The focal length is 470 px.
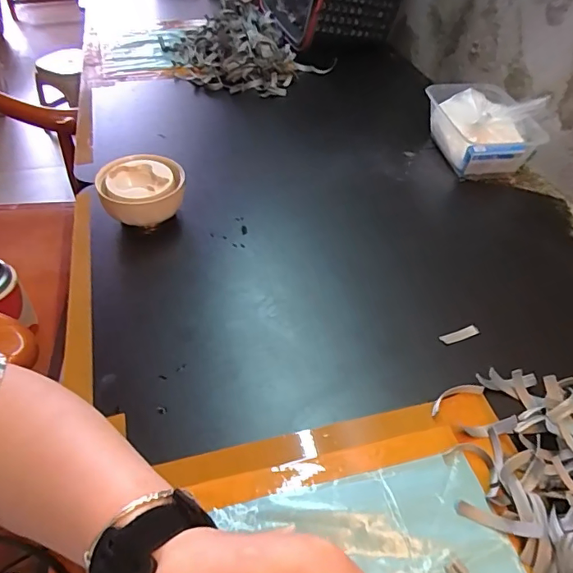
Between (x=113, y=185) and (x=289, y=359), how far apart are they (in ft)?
0.91

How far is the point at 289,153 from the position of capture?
655mm

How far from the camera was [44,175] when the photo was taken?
1.94 metres

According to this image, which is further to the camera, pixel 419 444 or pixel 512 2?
pixel 512 2

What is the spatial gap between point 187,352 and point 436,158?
46.1cm

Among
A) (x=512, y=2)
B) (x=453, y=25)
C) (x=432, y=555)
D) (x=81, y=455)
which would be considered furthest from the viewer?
(x=453, y=25)

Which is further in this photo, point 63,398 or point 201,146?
point 201,146

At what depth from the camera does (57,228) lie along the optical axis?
1030mm

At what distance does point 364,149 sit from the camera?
66.8 centimetres

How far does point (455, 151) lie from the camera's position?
616 mm

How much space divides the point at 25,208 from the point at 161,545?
1.00 metres

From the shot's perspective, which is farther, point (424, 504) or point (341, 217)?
point (341, 217)

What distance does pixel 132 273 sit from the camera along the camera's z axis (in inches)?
19.01

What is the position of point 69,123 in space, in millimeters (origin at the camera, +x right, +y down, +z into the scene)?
(-409, -307, 887)

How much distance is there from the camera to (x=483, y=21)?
71.0cm

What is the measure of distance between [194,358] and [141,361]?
0.146 ft

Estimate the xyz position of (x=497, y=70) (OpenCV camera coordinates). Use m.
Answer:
(0.310, -0.317, 0.689)

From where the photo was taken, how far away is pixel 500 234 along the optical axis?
0.55m

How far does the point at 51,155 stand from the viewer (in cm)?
198.5

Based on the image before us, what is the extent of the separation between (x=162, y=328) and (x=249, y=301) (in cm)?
8.3

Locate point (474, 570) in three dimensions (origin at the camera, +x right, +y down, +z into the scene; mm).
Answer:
(119, 180, 298)

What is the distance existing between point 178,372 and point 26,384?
0.12 metres

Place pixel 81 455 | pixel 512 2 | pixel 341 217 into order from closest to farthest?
1. pixel 81 455
2. pixel 341 217
3. pixel 512 2
